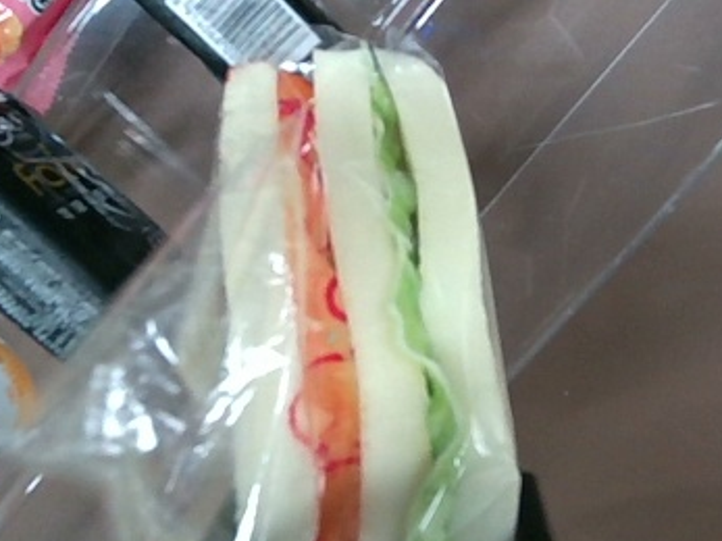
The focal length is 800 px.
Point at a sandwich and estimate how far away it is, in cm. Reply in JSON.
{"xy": [363, 371], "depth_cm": 13.7}
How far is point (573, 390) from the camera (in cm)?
36.6
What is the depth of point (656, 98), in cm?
33.0
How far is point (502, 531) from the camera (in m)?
0.13
